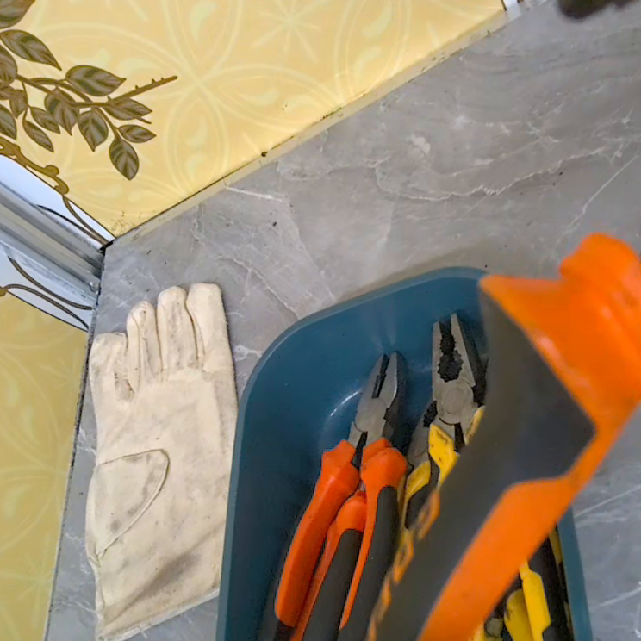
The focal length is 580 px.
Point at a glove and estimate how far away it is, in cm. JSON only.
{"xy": [161, 370], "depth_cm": 45.4}
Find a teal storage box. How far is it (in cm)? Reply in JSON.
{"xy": [310, 373], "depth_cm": 33.5}
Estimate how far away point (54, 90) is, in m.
0.471
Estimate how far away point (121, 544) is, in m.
0.409
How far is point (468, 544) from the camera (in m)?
0.068
